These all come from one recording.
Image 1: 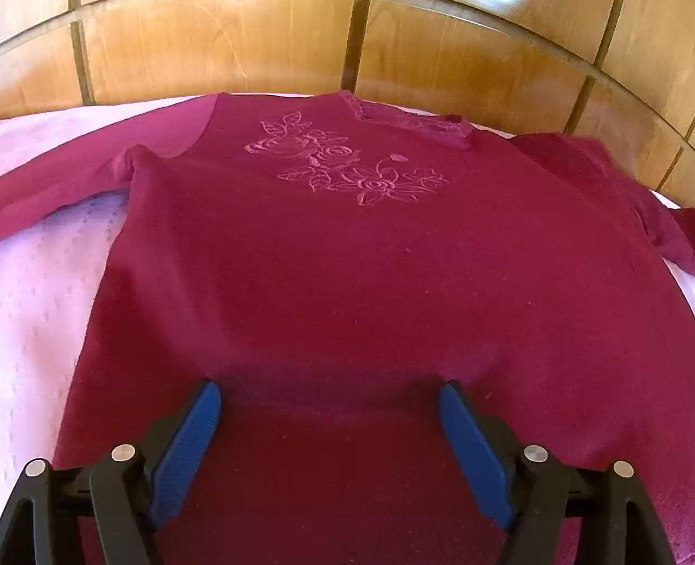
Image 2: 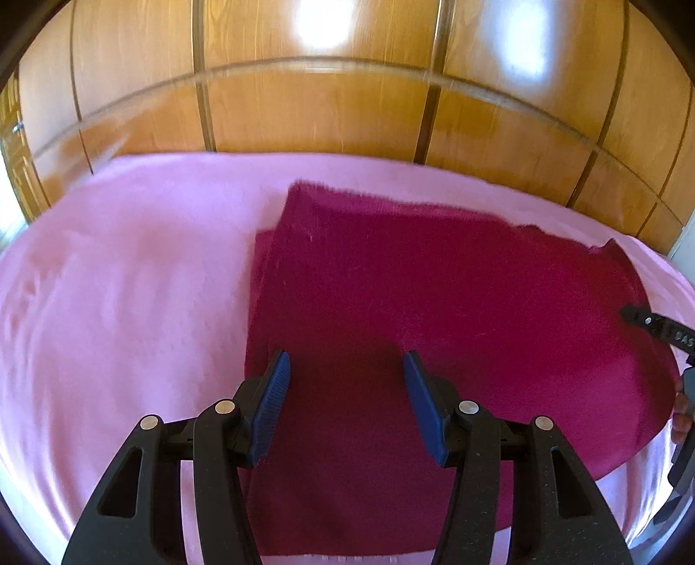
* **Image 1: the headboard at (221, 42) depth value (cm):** 33.2
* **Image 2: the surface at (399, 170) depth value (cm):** 36.8
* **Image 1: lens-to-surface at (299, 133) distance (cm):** 24.0
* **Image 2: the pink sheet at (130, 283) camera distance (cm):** 18.5
